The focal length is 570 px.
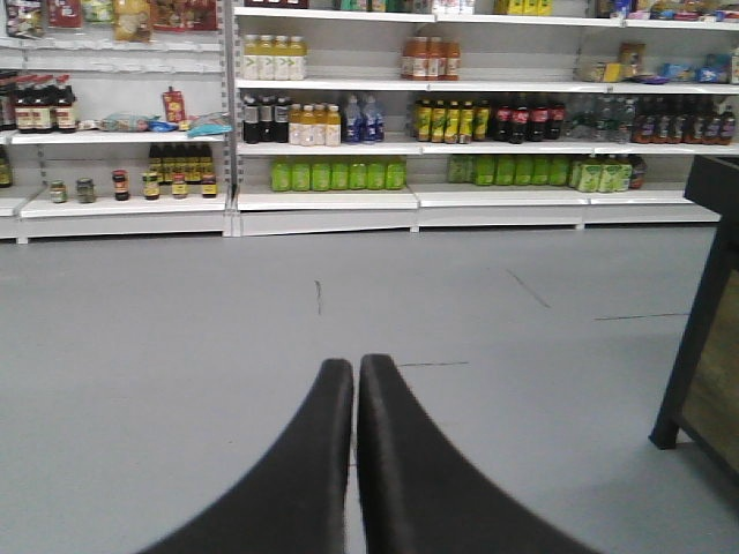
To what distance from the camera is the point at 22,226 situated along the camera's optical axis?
2493 millimetres

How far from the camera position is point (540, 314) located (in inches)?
82.27

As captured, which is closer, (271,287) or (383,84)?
(271,287)

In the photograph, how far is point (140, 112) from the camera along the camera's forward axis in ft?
9.179

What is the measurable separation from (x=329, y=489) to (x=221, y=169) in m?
2.972

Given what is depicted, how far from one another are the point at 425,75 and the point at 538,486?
1974mm

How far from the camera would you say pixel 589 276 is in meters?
2.422

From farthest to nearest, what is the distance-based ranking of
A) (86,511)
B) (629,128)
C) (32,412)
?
1. (629,128)
2. (32,412)
3. (86,511)

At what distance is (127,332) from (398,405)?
1.921 m

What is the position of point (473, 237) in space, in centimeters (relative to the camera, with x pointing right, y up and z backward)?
(56.8, 7.2, -278.1)

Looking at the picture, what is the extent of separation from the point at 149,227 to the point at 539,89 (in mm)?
1942

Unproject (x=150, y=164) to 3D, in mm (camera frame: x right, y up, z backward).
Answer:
(-1005, 427, -2791)

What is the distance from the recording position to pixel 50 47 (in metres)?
2.589

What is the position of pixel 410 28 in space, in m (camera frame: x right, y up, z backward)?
(0.259, 1.091, -2.795)

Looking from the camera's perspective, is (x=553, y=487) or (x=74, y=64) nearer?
(x=553, y=487)

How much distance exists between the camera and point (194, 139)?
2.535m

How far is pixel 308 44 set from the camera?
2751 millimetres

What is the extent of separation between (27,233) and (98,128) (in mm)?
554

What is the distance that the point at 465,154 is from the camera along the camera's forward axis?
3010 millimetres

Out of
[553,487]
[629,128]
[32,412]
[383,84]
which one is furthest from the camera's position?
[629,128]

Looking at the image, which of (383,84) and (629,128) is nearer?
(383,84)

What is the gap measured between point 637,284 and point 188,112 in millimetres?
2200

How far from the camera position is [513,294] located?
222.5 cm
